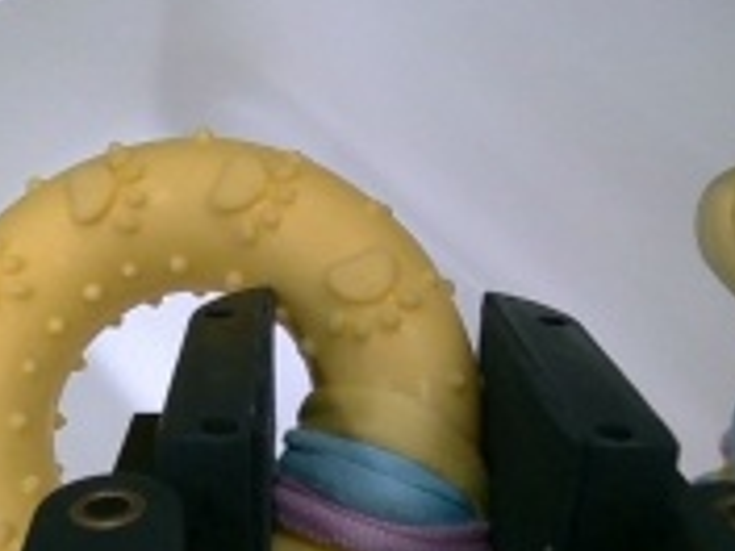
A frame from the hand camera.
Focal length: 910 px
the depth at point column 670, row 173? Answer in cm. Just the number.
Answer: 22.6
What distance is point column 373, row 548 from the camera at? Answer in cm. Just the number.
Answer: 8.9
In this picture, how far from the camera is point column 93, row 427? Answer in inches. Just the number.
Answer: 10.8
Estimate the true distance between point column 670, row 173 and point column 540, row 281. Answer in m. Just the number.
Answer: 0.070
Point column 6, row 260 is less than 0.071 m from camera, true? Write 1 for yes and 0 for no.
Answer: 0
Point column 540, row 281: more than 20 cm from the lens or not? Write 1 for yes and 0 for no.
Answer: 1
